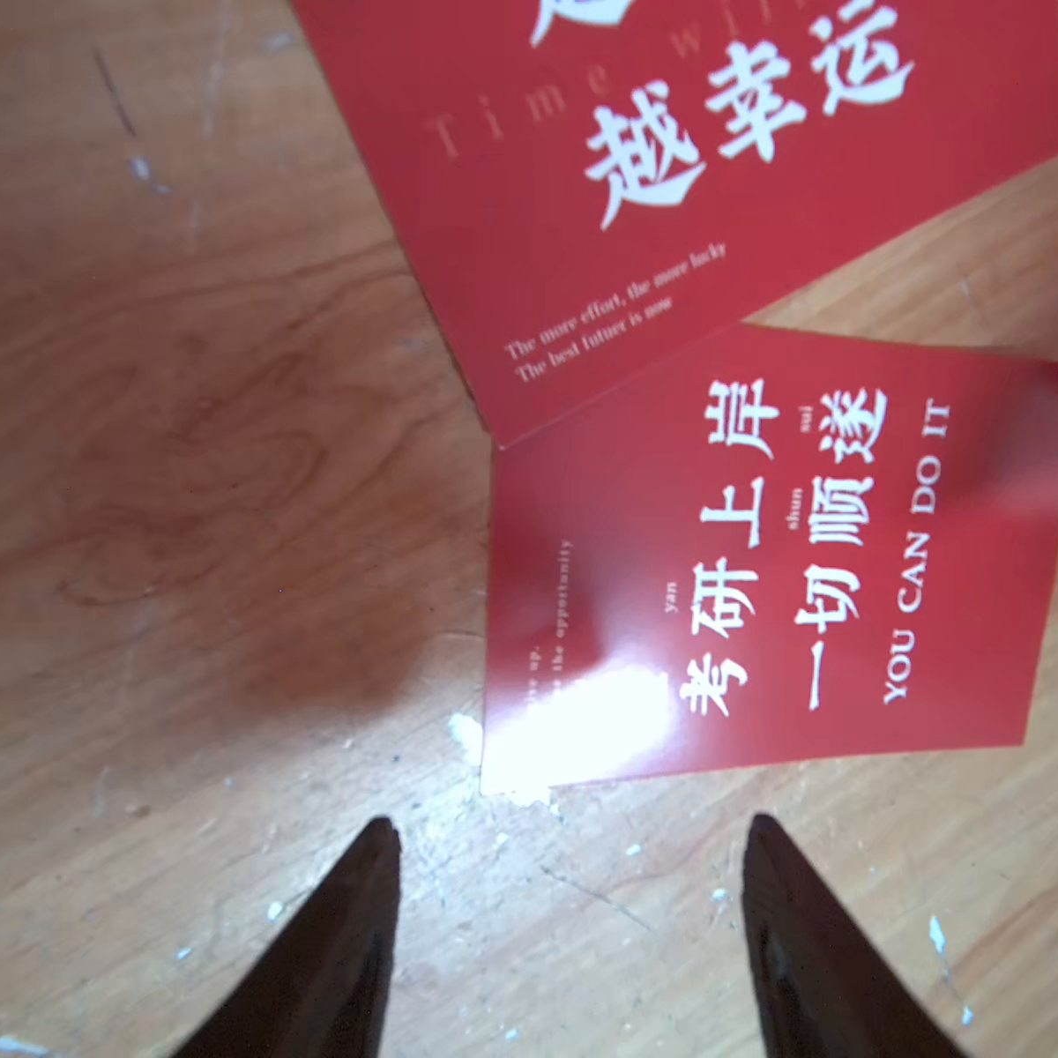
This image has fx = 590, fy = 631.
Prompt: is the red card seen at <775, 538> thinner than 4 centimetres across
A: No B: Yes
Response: A

